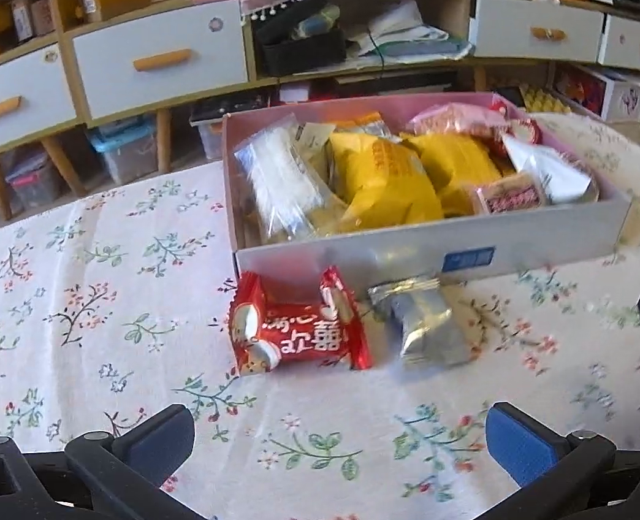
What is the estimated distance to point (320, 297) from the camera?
0.237 meters

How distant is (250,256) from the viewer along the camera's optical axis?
21.7 centimetres

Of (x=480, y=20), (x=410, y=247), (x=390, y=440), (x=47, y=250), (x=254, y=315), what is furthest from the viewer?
(x=480, y=20)

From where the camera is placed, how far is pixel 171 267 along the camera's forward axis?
291 millimetres

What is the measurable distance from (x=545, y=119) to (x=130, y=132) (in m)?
0.886

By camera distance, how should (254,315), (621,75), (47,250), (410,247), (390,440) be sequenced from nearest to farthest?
(390,440) < (254,315) < (410,247) < (47,250) < (621,75)

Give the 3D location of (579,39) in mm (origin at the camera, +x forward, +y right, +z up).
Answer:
(1052, 727, 652)

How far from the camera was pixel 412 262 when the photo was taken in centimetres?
23.9

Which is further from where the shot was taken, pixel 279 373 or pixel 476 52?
pixel 476 52

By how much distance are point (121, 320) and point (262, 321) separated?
107mm

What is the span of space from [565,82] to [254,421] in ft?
5.425

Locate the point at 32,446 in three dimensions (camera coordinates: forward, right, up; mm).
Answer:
(190, -152, -93)

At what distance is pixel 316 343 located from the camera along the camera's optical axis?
0.668ft

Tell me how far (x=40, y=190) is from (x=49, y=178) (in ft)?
0.142

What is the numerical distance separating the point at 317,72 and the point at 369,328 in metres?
0.884

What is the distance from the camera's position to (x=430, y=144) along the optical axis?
1.054 feet

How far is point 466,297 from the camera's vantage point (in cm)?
24.8

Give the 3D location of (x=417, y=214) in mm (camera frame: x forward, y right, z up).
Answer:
(247, 53, 25)

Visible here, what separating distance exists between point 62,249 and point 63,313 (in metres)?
0.076

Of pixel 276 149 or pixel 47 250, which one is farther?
pixel 47 250

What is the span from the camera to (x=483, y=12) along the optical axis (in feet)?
3.139

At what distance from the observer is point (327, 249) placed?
22.3cm
